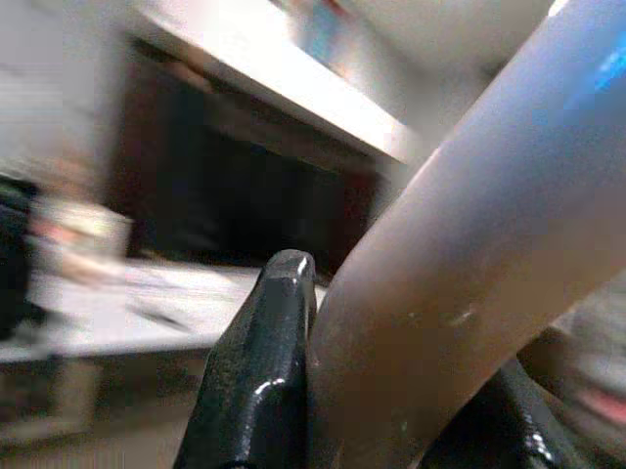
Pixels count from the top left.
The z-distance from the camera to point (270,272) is 7.8 cm.
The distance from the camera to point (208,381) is 5.7 cm.
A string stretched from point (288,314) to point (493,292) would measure 3.3 cm.
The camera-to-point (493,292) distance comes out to 6.3 cm.
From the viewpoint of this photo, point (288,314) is 6.6 cm away.
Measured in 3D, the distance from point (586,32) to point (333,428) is 6.7 cm.
